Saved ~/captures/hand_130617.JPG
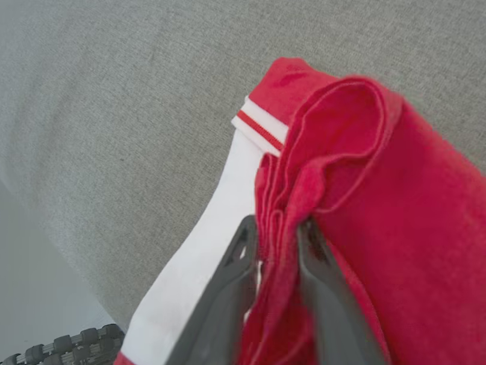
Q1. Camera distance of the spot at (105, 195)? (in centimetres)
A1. 20.4 cm

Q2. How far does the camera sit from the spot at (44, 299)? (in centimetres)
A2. 74.7 cm

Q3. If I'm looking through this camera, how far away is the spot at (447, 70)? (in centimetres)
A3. 12.3 cm

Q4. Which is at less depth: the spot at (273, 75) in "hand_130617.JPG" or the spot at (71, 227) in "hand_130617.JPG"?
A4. The spot at (273, 75) in "hand_130617.JPG"

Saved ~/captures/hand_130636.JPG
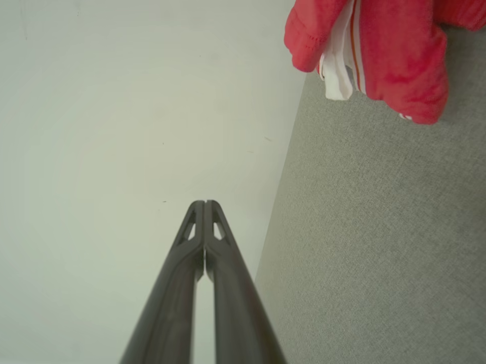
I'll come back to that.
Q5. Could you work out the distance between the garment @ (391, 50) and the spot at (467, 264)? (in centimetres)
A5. 12.1 cm

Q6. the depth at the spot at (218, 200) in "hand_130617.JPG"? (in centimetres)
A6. 14.5 cm

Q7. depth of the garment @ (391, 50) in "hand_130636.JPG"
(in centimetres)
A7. 13.4 cm

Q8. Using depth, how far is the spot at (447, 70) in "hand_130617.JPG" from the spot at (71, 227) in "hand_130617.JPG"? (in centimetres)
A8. 24.4 cm

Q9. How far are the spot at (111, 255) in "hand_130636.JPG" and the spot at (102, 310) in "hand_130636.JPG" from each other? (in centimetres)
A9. 19.5 cm

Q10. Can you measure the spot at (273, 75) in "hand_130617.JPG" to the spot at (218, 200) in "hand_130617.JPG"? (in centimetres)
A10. 6.5 cm

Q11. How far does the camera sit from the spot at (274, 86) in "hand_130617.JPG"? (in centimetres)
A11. 13.7 cm

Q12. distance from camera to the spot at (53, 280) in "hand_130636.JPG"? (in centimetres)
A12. 56.8 cm

